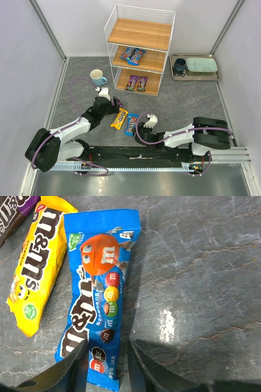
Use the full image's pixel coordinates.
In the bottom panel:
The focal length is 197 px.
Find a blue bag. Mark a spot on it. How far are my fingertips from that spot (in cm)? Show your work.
Where the fingertips would meet: at (108, 345), depth ≈ 14.9 cm
Blue bag: at (94, 296), depth ≈ 14.1 cm
Forward = object depth - fingertip depth = 14.1 - 14.9 = -0.8 cm
Right of the fingertips ≈ -1.0 cm
Down from the fingertips ≈ -3.5 cm
Total distance = √(forward² + right² + down²) = √((-0.8)² + (-1.0)² + (-3.5)²) = 3.7 cm
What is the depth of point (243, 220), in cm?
11.5
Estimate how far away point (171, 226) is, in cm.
13.8
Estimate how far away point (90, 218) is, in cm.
13.4
